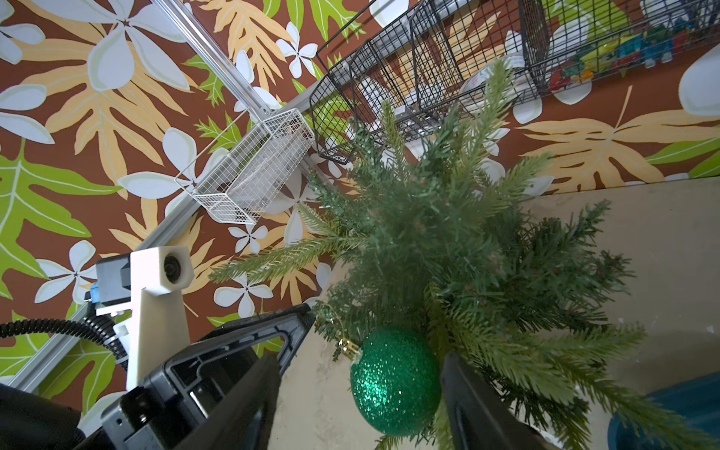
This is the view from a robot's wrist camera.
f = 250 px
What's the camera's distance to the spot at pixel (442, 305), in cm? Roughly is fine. approximately 19 cm
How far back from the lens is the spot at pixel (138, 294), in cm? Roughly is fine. approximately 17 cm
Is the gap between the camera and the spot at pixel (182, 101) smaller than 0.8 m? yes
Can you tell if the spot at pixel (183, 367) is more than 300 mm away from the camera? no
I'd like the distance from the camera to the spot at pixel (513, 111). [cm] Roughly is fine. approximately 44 cm
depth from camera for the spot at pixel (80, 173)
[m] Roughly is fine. approximately 0.45 m
